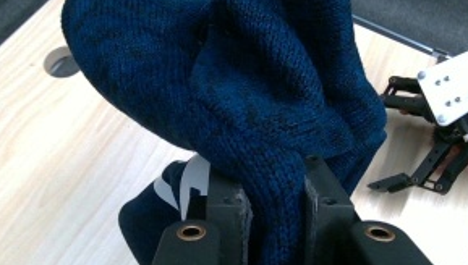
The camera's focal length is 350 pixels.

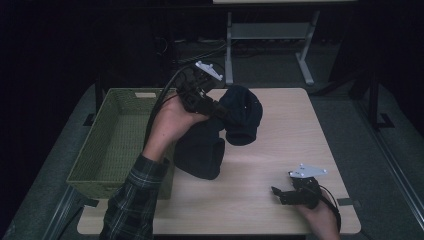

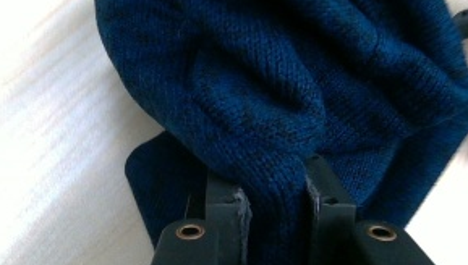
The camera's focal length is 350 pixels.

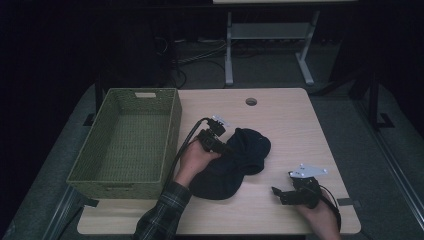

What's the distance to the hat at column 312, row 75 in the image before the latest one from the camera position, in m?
0.098 metres.
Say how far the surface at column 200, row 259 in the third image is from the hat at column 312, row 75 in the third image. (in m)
0.059 metres.
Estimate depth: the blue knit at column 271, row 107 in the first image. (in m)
0.093 metres.
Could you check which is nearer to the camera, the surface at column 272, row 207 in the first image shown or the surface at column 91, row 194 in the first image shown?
The surface at column 272, row 207 in the first image shown.
